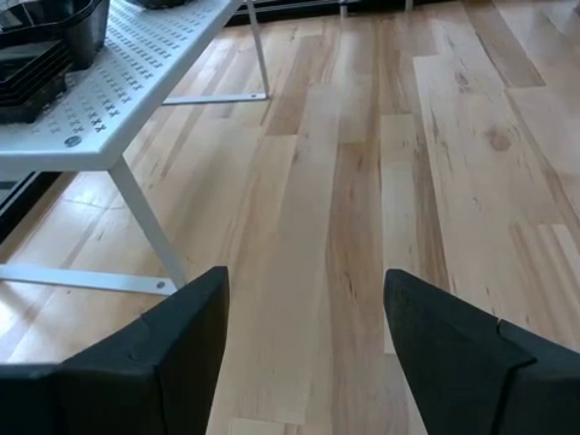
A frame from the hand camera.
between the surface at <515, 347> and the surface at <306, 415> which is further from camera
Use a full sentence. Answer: In terms of distance to the camera, between the surface at <515, 347> and the surface at <306, 415> the larger belongs to the surface at <306, 415>.
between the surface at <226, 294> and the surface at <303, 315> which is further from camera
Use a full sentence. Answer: In terms of distance to the camera, between the surface at <226, 294> and the surface at <303, 315> the larger belongs to the surface at <303, 315>.
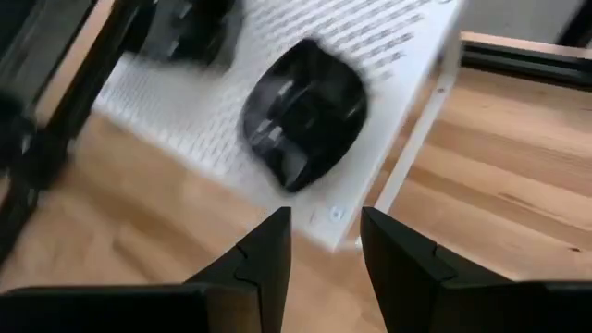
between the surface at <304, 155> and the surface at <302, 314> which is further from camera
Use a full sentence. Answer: In terms of distance to the camera, between the surface at <304, 155> and the surface at <302, 314> the larger belongs to the surface at <302, 314>.
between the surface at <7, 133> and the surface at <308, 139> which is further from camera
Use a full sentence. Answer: In terms of distance to the camera, between the surface at <7, 133> and the surface at <308, 139> the larger belongs to the surface at <7, 133>.
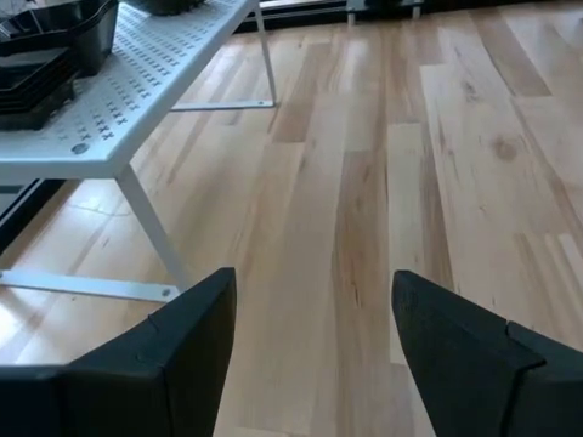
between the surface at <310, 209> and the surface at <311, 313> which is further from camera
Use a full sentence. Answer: In terms of distance to the camera, between the surface at <310, 209> and the surface at <311, 313> the larger belongs to the surface at <310, 209>.
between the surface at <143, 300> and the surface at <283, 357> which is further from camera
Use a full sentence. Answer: In terms of distance to the camera, between the surface at <143, 300> and the surface at <283, 357> the larger belongs to the surface at <143, 300>.
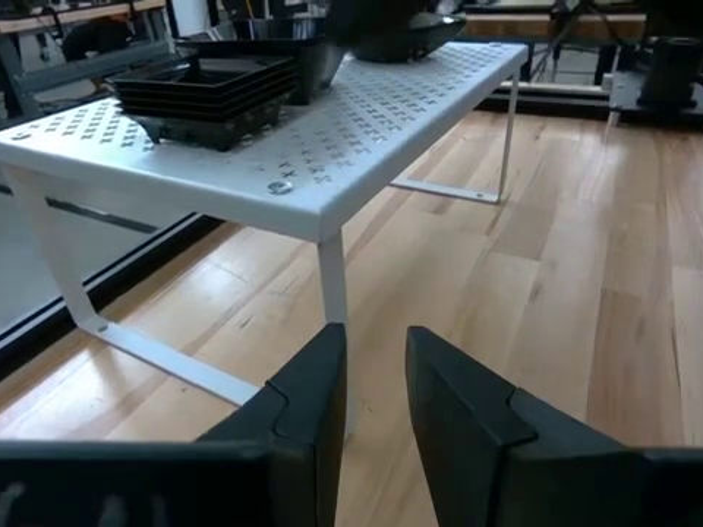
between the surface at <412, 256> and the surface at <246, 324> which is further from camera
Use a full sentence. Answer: In terms of distance to the camera, between the surface at <412, 256> and the surface at <246, 324> the larger belongs to the surface at <412, 256>.
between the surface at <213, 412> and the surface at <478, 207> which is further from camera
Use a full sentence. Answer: In terms of distance to the camera, between the surface at <213, 412> and the surface at <478, 207> the larger belongs to the surface at <478, 207>.
